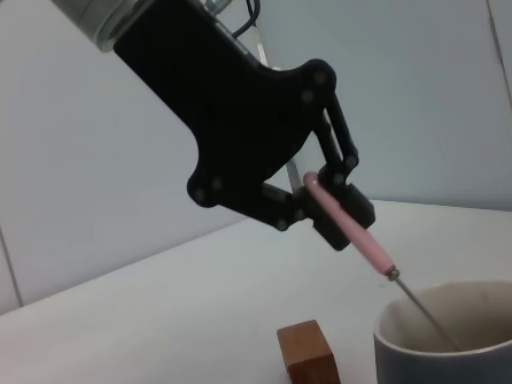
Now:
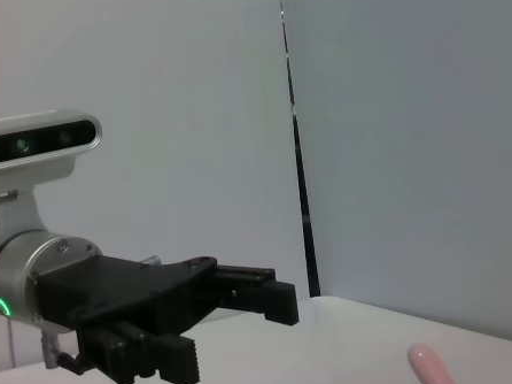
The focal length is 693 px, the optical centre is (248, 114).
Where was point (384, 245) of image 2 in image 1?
[357, 140]
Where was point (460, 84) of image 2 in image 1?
out of view
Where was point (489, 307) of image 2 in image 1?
[460, 181]
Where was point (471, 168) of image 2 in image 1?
[429, 54]
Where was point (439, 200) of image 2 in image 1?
[402, 90]
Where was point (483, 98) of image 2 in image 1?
out of view
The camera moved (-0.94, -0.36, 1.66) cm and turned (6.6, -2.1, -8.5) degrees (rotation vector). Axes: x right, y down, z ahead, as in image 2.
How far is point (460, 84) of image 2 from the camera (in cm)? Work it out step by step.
In image 1: out of view, so can't triangulate
Depth by eye ~ 77.9 cm
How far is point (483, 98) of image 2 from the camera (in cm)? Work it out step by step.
In image 1: out of view, so can't triangulate
Depth by eye ~ 75.1 cm
